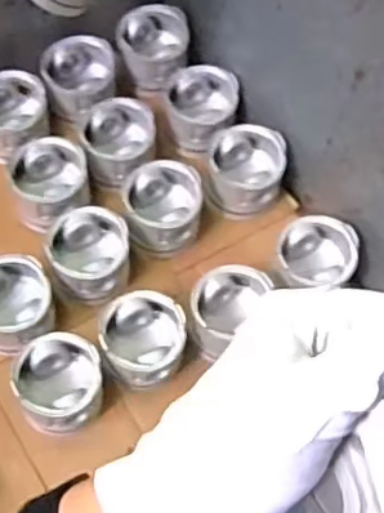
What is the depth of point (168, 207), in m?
0.974
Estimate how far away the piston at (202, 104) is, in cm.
107.8
